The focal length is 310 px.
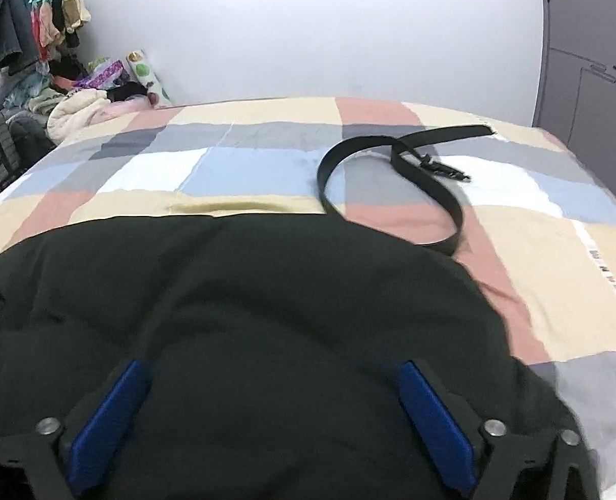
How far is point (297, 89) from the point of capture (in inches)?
64.12

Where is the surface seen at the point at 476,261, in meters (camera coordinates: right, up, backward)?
(0.188, -0.010, -0.311)

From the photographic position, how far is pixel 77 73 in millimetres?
1447

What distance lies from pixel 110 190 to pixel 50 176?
35.4cm

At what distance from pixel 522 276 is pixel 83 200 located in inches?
26.84

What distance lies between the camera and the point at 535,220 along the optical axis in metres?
0.369

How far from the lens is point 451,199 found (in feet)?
1.237

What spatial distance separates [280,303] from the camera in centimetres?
14.0

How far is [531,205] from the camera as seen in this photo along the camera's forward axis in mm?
400

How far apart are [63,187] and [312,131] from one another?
556 millimetres

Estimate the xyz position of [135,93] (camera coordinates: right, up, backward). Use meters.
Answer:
(-1.014, 0.988, -1.537)

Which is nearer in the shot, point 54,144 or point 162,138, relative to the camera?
point 162,138

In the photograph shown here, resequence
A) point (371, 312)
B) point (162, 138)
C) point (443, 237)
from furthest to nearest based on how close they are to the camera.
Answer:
1. point (162, 138)
2. point (443, 237)
3. point (371, 312)

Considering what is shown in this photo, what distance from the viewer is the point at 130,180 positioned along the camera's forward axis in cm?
50.1

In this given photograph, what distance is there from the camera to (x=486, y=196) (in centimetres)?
41.3

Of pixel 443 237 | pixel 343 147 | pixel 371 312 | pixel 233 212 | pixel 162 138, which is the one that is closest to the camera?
pixel 371 312

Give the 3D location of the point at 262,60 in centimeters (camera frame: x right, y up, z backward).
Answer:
(-22.4, 107.8, -152.4)

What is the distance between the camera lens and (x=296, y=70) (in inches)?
60.97

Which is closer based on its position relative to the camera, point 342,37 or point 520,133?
point 520,133

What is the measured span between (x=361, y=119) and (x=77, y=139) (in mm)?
903

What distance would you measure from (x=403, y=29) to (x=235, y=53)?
0.940 meters

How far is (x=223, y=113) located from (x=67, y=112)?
138.1cm
